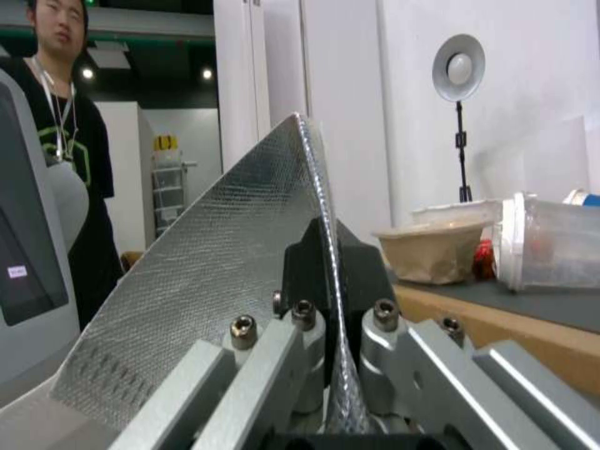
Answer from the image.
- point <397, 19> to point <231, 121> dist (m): 0.89
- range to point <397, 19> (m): 1.48
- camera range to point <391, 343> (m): 0.09
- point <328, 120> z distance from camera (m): 1.48
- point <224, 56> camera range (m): 1.50
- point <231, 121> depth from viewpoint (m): 1.48
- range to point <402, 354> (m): 0.08
